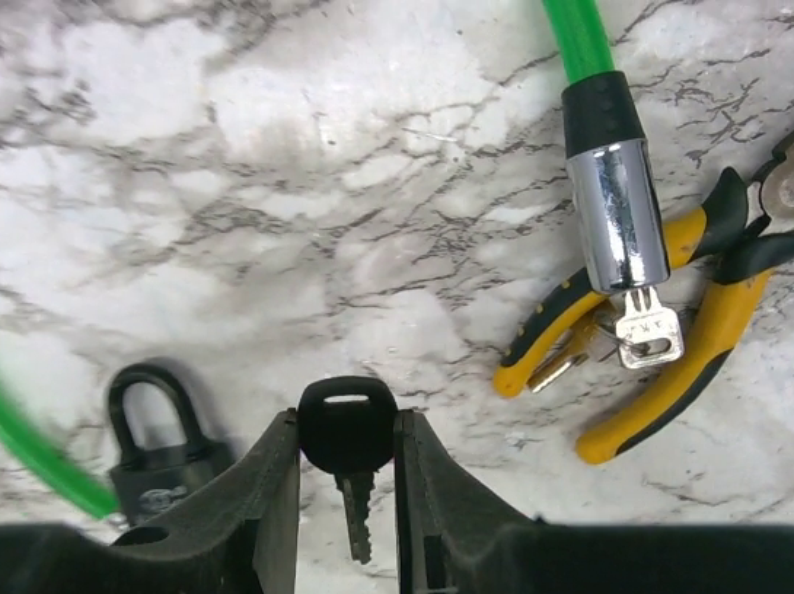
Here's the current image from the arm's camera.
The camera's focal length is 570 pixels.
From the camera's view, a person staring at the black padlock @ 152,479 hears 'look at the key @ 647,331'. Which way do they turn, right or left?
right
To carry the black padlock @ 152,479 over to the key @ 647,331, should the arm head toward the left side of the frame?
no
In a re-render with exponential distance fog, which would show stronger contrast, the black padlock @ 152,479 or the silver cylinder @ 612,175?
the silver cylinder
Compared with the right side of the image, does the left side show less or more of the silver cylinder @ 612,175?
less
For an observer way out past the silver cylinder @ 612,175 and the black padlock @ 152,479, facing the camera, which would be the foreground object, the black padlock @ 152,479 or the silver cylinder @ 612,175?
the black padlock
